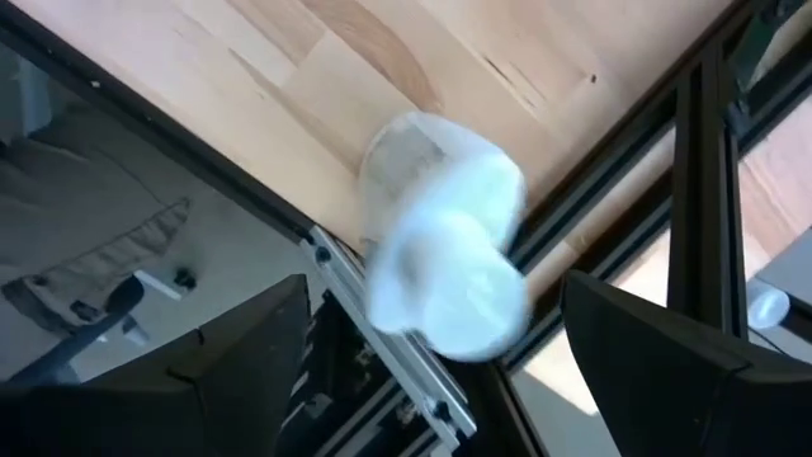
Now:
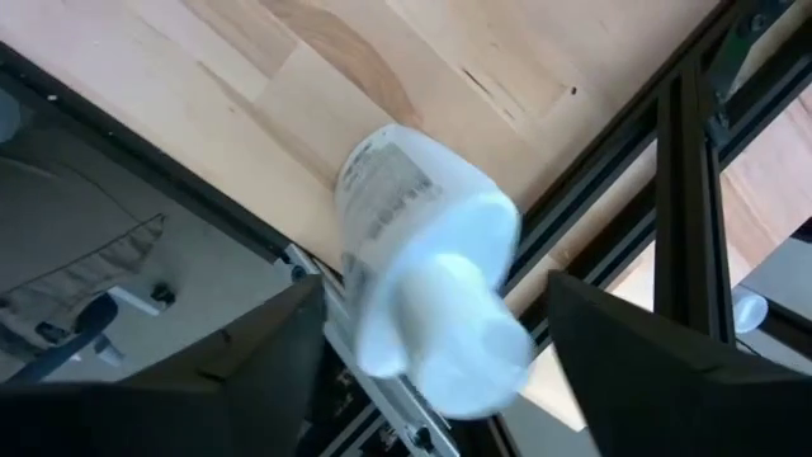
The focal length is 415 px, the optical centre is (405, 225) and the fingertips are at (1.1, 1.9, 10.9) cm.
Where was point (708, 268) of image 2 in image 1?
[723, 258]
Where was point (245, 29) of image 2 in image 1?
[275, 18]
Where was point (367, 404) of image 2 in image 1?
[388, 378]
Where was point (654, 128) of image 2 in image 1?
[672, 116]
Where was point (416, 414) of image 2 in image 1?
[434, 387]
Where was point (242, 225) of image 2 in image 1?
[268, 206]
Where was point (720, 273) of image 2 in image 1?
[734, 263]
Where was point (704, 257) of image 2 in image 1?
[719, 246]
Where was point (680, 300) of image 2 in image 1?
[693, 291]
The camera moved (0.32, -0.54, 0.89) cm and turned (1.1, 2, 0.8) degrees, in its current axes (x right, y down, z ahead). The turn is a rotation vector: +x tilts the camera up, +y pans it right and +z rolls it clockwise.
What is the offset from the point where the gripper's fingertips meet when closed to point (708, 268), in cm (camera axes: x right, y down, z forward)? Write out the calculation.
Match in image 1: (723, 258)
Lens distortion: small
With the camera's turn undone = (723, 258) rotated by (-1.1, -2, -0.8) degrees = (702, 261)
Parallax in y = 261 - 268 = -7 px, too small to triangulate
Depth by eye ~ 16.7 cm
Right of the camera ~ 12.4 cm
Down from the camera ~ 1.7 cm
From the fingertips = (right, down, depth) - fingertips = (12.4, 1.7, 16.7) - (1.1, 1.9, 10.9) = (11.3, -0.2, 5.8) cm
Between the fingers? no
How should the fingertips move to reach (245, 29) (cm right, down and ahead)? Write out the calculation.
Match in image 1: (275, 18)
Lens distortion: small
With the camera's turn undone = (275, 18) rotated by (-1.1, -2, -0.8) degrees = (257, 27)
Parallax in x = 257 - 245 = 12 px
Pixels from centre = 257 - 405 = -148 px
Depth = (focal length * move right - pixels from centre * move ahead) / parallax = (415 * 0.32 - (-148) * 0.89) / 12 = (132.8 - (-131.72)) / 12 = 264.52 / 12 = 22.0 cm
Right of the camera = (x - centre x) * depth / focal length = (245 - 405) * 22.0 / 415 = -8.5 cm
Down from the camera = (y - centre y) * depth / focal length = (29 - 225) * 22.0 / 415 = -10.4 cm
From the fingertips = (right, down, depth) - fingertips = (-8.5, -10.4, 22.0) - (1.1, 1.9, 10.9) = (-9.6, -12.3, 11.1) cm
Between the fingers? no
